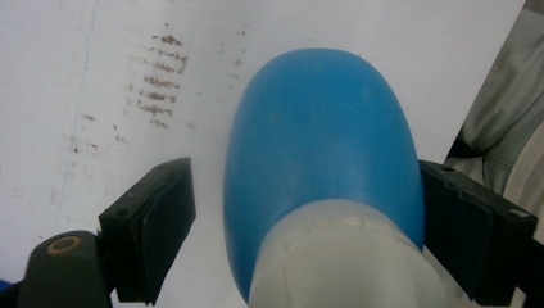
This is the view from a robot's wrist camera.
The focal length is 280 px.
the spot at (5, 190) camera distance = 9.7 in
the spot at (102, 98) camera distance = 8.9 in
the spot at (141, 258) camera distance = 2.7 in
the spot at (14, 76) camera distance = 8.8 in
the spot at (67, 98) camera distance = 8.9 in
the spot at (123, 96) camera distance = 8.8 in
